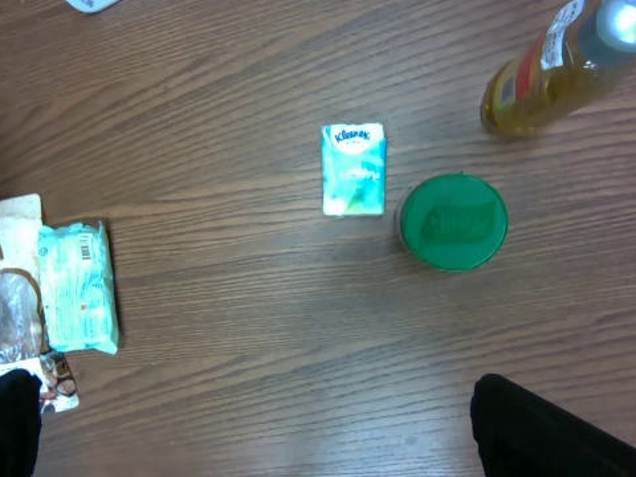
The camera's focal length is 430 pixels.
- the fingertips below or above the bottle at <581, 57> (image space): below
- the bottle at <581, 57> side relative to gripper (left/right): right
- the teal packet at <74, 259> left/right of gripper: left
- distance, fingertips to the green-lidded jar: 0.230 m
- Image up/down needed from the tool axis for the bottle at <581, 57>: up
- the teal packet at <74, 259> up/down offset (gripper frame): down: 0.122 m
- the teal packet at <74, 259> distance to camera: 0.418 m
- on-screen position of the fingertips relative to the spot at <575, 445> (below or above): above
